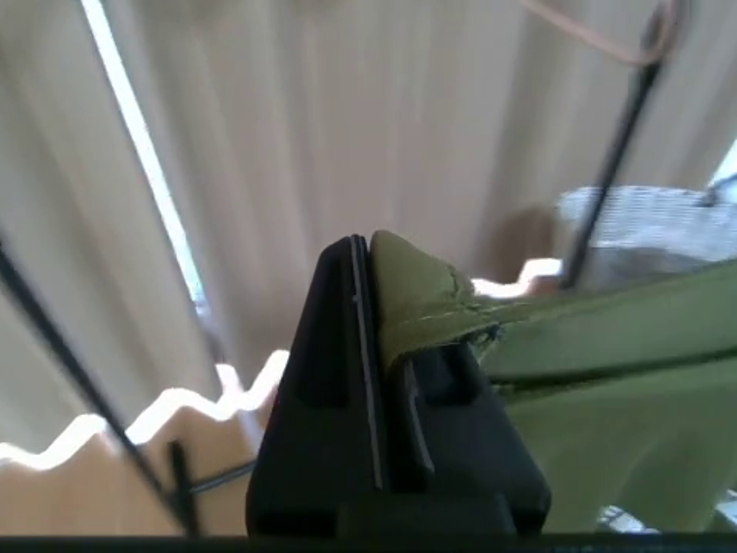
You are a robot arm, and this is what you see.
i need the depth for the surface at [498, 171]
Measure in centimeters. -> Close to 100.8cm.
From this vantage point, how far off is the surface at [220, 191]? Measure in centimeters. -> Roughly 78.4cm.
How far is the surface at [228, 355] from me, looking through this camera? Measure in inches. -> I'd say 40.5in.
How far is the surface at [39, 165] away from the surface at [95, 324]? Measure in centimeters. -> ~31.5cm
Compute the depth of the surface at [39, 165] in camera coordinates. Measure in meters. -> It's 0.656m away.
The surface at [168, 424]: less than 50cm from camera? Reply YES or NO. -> NO
